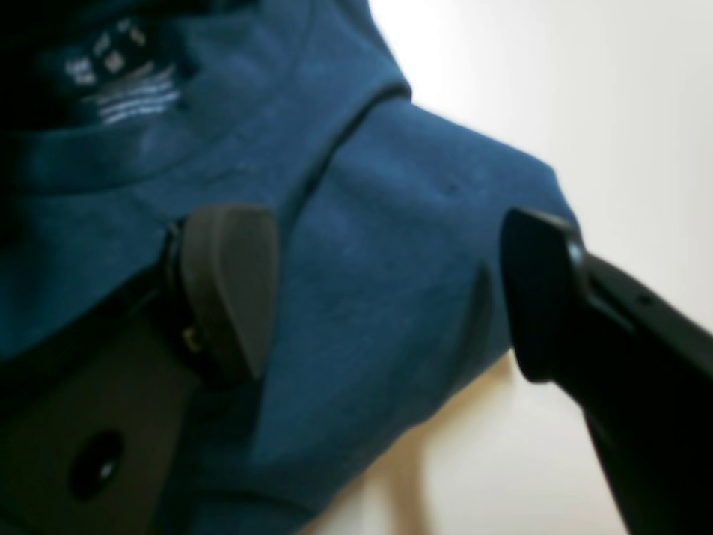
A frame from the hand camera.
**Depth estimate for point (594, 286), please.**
~70 millimeters

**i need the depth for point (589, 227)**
~200 millimeters

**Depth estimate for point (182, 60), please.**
~140 millimeters

